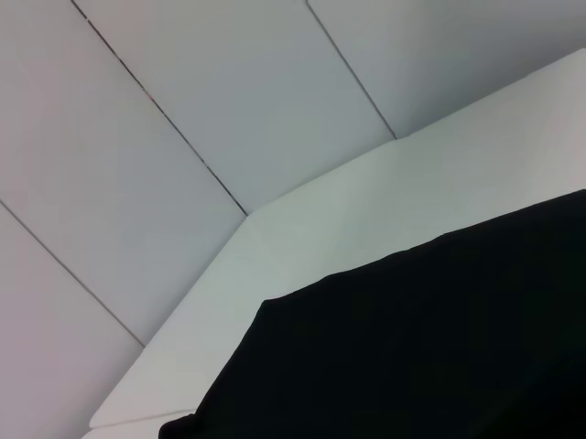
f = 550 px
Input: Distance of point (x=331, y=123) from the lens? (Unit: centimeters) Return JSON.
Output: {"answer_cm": 101.7}
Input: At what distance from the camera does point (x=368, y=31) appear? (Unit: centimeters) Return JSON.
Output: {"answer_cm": 89.4}
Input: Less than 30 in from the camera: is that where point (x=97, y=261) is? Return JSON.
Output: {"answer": false}
